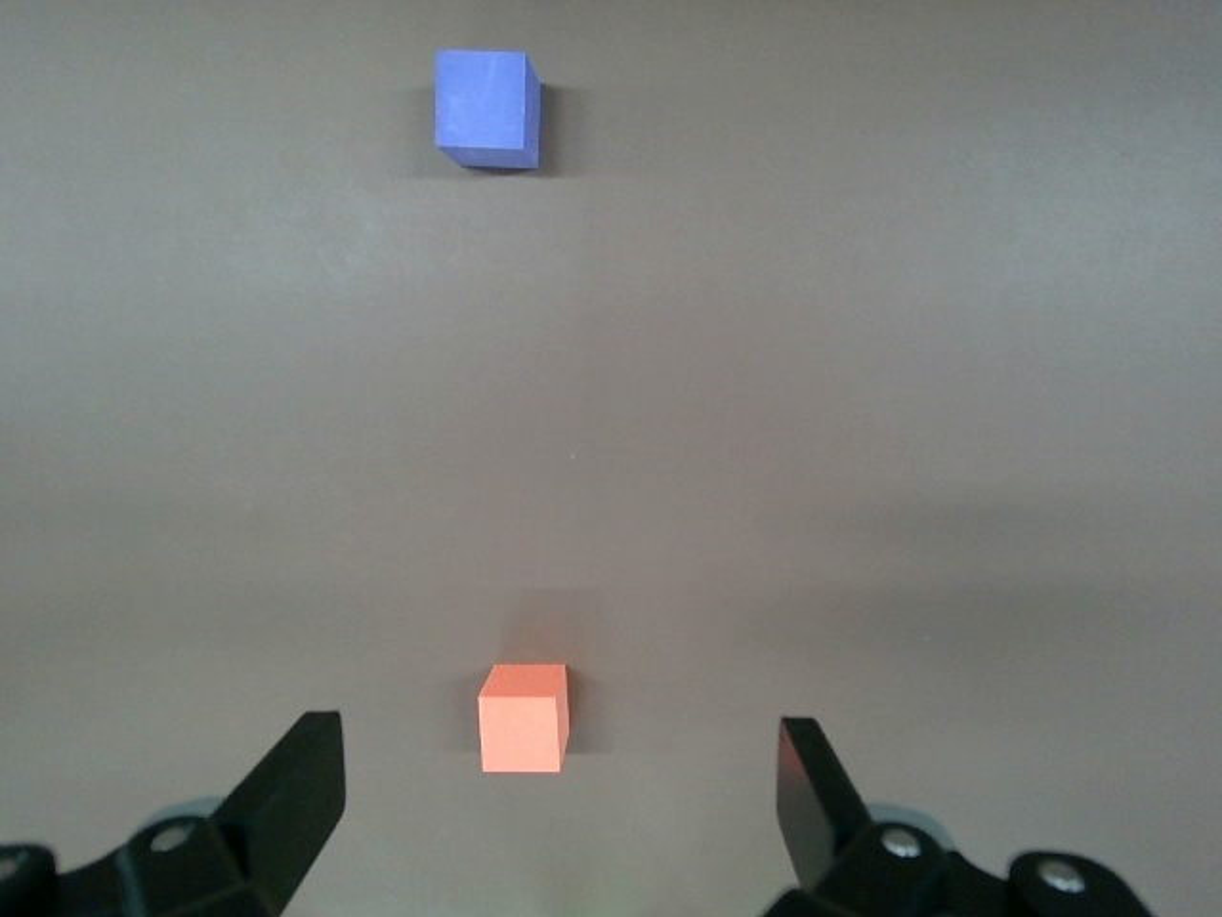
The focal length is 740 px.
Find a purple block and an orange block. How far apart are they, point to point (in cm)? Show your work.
Purple block: at (485, 107), depth ≈ 48.2 cm
Orange block: at (526, 717), depth ≈ 55.9 cm
Difference across the image ≈ 42.6 cm
Depth difference = 55.9 − 48.2 = 7.7 cm
Total distance = √(difference across the image² + depth difference²) = √(42.6² + 7.7²) = 43.3 cm
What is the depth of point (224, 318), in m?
0.58
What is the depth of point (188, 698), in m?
0.64
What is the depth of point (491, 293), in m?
0.56
